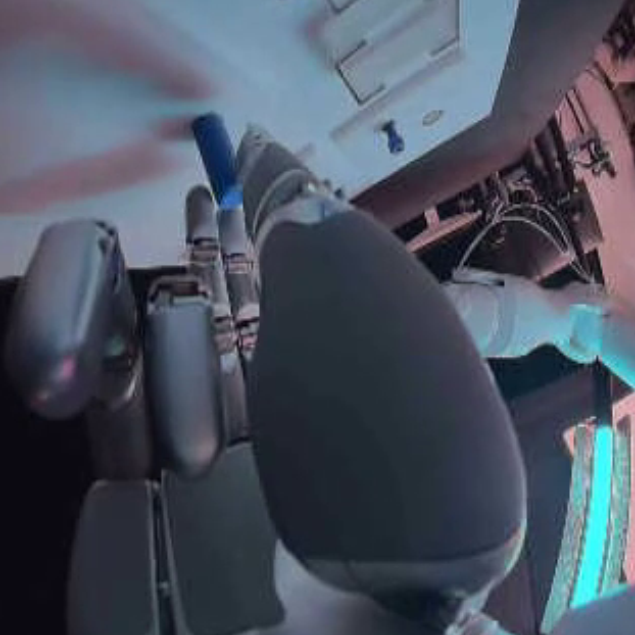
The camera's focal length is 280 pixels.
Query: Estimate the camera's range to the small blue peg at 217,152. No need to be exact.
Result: 110 millimeters
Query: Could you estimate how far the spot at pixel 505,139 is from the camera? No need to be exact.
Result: 390 millimeters
